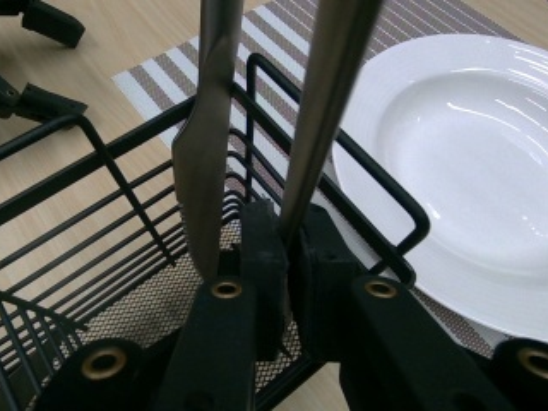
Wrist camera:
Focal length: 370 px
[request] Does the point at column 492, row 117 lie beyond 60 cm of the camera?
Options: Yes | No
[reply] No
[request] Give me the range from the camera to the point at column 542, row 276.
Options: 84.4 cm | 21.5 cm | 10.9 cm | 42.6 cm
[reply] 21.5 cm
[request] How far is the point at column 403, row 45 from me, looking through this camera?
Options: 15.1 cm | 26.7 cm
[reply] 26.7 cm
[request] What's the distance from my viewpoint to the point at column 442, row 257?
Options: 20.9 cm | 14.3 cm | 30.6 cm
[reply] 20.9 cm
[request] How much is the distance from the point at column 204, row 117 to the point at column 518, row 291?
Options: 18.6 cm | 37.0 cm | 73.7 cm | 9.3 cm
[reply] 18.6 cm
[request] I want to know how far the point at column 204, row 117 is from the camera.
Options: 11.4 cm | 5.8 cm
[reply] 11.4 cm
